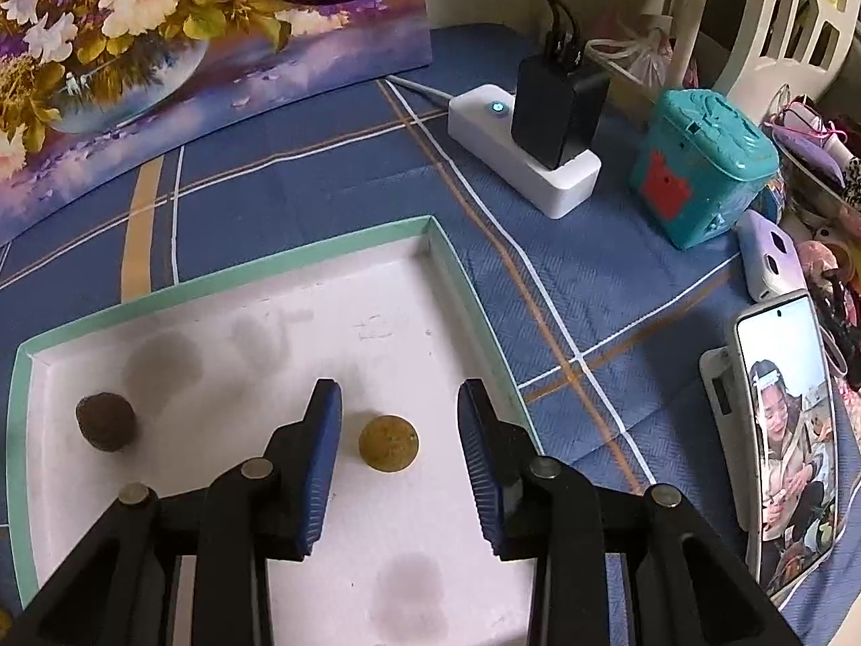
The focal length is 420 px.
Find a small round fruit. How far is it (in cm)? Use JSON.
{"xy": [388, 444], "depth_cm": 16.3}
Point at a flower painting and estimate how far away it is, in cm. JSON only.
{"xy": [108, 57], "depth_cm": 24.6}
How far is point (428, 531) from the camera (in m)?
0.161
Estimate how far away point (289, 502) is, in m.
0.071
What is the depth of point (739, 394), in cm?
14.4
